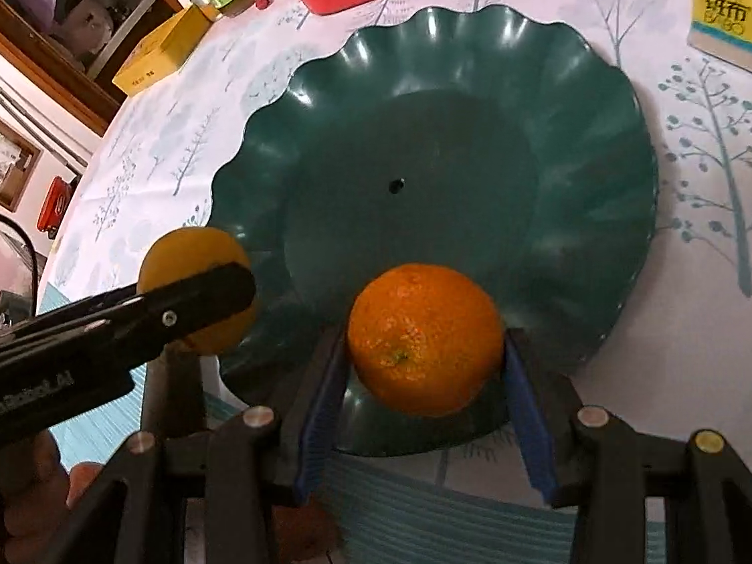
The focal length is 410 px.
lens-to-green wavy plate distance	19.5 centimetres
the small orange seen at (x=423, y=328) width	4.1 centimetres
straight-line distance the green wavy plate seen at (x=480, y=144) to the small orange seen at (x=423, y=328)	12.0 centimetres
